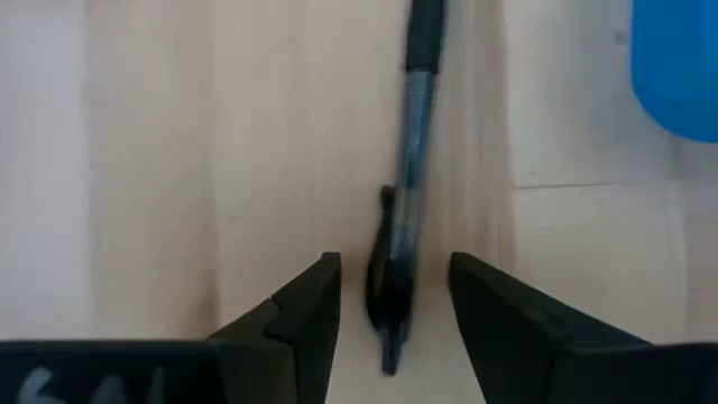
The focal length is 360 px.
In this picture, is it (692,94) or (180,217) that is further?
(180,217)

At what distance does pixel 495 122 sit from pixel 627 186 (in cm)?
4.0

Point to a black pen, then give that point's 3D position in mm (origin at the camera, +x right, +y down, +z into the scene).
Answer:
(401, 192), at (11, -3, 102)

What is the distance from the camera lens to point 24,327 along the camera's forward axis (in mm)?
120

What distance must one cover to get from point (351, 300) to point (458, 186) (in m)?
0.045

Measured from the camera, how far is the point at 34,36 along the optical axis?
0.386 ft

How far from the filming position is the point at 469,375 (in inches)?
4.12

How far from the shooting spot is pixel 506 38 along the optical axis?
0.102 meters

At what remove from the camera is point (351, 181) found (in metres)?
0.107

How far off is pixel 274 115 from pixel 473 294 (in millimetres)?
75

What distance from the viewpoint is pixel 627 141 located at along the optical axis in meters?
0.099

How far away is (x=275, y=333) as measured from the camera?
0.061 meters

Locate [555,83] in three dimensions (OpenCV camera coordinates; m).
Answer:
(0.054, -0.033, 0.101)

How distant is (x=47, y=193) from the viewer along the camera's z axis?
0.118 meters

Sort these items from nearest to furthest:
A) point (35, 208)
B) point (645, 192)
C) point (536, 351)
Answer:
point (536, 351)
point (645, 192)
point (35, 208)

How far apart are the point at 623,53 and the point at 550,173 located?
37 mm

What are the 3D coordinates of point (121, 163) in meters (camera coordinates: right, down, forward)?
(-0.076, -0.013, 0.115)

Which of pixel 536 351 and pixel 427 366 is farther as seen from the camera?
pixel 427 366
